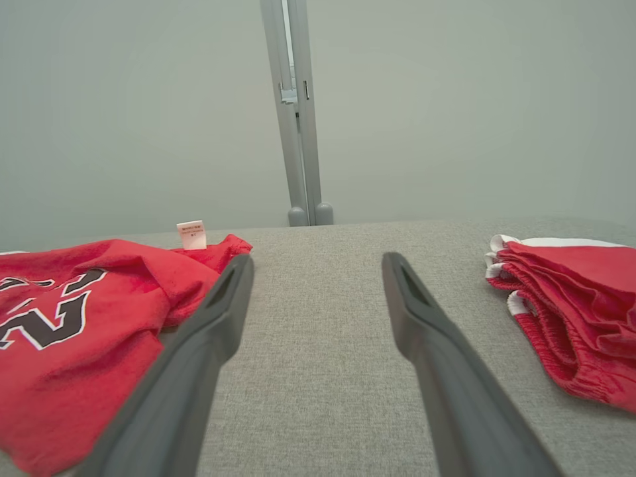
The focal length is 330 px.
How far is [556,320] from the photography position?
0.723 feet

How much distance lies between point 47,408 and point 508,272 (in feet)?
1.086

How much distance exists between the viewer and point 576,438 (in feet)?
0.580

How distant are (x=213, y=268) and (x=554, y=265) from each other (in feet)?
0.848

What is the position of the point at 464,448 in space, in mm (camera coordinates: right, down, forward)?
(25, 36, 57)

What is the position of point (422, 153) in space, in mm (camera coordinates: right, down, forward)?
(195, -160, 618)

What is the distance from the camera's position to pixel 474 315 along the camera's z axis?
25.5 centimetres

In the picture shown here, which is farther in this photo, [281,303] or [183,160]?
[183,160]

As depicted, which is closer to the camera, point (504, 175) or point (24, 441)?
point (24, 441)

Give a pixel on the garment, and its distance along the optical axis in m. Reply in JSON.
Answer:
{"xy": [80, 277], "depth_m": 0.249}

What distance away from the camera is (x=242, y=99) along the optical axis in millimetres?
580

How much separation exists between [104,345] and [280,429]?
11.8 cm

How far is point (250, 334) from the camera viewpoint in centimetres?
24.6

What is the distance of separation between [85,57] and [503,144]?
0.768 meters

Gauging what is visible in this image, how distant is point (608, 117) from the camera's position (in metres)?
0.576

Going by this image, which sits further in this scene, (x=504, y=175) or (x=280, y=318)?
(x=504, y=175)

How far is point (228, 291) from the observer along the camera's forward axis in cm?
9.3

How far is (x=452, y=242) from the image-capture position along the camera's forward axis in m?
0.348
